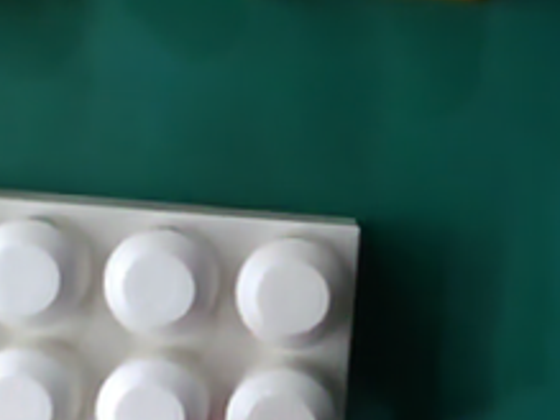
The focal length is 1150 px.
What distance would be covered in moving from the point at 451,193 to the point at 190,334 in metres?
0.08

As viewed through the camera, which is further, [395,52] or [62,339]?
[395,52]

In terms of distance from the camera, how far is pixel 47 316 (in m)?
0.28

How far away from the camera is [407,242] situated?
0.32 meters

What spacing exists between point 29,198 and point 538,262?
0.450ft

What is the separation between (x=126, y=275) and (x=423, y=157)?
0.09 metres

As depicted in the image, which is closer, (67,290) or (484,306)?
(67,290)

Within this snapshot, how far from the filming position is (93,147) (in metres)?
0.31

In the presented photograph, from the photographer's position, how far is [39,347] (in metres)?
0.28

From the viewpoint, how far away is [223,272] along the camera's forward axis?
282 mm

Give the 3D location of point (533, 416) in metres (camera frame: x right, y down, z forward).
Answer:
(0.070, 0.057, 0.320)

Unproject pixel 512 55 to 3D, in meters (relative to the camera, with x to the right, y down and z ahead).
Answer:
(0.062, -0.041, 0.311)

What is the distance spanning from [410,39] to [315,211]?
0.172 feet

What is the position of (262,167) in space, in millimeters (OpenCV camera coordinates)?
(-5, -11, 313)

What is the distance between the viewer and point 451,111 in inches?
12.28

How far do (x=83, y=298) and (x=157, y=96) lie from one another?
0.06 m

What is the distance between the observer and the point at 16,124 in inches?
12.27

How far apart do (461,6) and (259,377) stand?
0.372ft

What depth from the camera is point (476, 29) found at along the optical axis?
0.31 m

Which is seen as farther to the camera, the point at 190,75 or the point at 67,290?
the point at 190,75

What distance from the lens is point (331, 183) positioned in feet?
1.03
